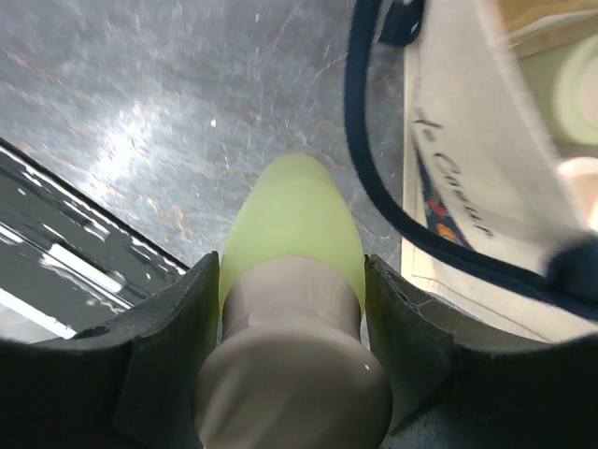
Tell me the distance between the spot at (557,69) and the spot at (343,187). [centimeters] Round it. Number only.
18
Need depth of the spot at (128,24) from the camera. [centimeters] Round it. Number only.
30
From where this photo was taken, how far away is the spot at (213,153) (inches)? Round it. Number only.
13
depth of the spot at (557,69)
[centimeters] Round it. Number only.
23
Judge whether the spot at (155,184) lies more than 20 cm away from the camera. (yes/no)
yes
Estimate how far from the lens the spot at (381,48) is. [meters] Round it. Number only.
0.32
